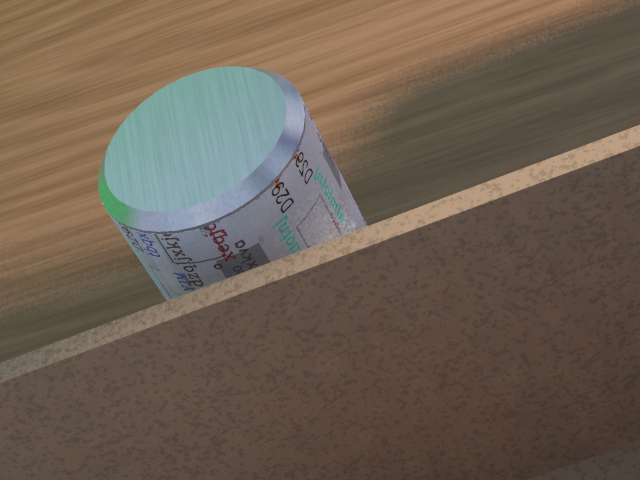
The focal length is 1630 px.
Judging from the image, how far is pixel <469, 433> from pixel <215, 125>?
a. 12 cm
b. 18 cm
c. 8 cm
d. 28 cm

a.

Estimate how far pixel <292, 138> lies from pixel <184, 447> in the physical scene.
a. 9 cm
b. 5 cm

a.

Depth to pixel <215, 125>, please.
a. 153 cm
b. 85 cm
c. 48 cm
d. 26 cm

c.

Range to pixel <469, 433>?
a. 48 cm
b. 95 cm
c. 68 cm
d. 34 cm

a.

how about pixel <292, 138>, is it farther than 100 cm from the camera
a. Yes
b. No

b.

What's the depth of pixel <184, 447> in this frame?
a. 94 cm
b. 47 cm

b.

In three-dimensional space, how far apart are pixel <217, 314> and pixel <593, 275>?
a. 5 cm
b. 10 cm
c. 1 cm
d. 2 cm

b.

